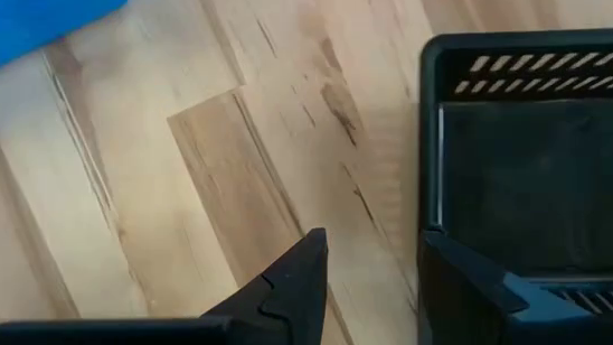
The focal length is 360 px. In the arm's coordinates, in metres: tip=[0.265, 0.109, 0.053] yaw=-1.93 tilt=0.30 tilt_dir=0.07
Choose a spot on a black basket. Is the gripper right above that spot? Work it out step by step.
Black basket: pixel (556, 157)
Where the gripper would land: (378, 210)
Offset right in the image: about 0.079 m
Offset up in the image: about 0.025 m
Image right, in the arm's axes = (cos(yaw), sin(yaw)) = (cos(-1.93), sin(-1.93)) = (-0.352, -0.936)
Image up, in the arm's axes = (-sin(yaw), cos(yaw)) = (0.936, -0.352)
Move = offset right * image right + offset up * image up = 0.079 * (-0.352, -0.936) + 0.025 * (0.936, -0.352) = (-0.004, -0.083) m
New position = tip + move = (0.265, 0.109) + (-0.004, -0.083) = (0.261, 0.026) m
Length of the move = sqrt((-0.004)^2 + (-0.083)^2) = 0.083 m
Lined up (within 0.02 m)? 0.083 >= 0.02, so no
